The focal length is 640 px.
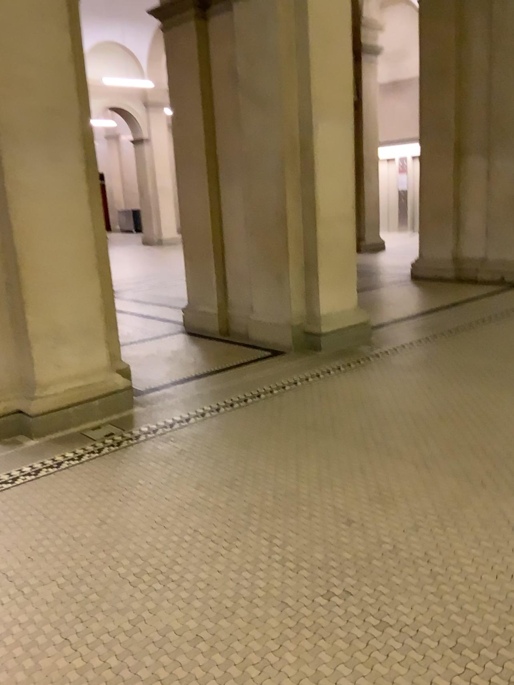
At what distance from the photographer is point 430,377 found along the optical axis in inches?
183

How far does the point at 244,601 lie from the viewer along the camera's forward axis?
2.25 meters

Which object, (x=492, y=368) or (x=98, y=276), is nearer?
(x=98, y=276)

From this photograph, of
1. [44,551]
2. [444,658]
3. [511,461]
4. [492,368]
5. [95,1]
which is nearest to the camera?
[444,658]

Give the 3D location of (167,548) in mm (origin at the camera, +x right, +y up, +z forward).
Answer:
(-369, -846, 2628)

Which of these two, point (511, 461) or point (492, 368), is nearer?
point (511, 461)

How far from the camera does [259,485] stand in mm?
3144

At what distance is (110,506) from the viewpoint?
3015 mm

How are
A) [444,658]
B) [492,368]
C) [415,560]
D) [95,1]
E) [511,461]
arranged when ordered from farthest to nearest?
[492,368], [95,1], [511,461], [415,560], [444,658]

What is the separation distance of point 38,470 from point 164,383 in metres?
1.50

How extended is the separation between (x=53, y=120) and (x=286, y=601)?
3.08 m

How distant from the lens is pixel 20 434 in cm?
393

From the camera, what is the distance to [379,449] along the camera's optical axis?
3.47 meters

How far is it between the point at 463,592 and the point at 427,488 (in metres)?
0.80

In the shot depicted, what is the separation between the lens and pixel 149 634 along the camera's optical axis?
2113 millimetres

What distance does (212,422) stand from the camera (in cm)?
401

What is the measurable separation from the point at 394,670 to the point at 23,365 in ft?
9.87

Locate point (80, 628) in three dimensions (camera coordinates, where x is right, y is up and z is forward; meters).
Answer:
(-0.60, -0.97, 2.17)

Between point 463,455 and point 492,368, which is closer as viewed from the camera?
point 463,455

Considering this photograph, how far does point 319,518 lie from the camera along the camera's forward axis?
9.13ft

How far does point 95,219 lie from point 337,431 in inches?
83.8

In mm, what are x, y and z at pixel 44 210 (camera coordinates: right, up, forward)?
(-1303, 811, 3915)

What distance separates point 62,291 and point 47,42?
1475 mm
